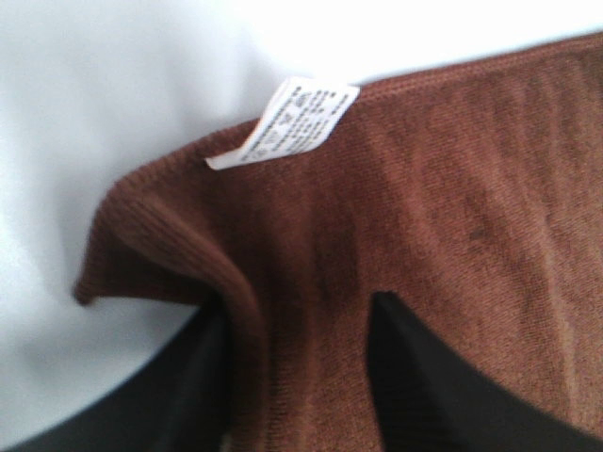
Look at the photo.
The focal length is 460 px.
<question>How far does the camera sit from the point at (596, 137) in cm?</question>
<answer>19.4 centimetres</answer>
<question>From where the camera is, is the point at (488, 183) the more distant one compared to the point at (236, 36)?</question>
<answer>Yep</answer>
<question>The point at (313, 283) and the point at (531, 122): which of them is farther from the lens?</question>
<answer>The point at (531, 122)</answer>
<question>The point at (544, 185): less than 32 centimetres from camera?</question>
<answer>Yep</answer>
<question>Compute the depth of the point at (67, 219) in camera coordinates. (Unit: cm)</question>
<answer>12.0 centimetres</answer>
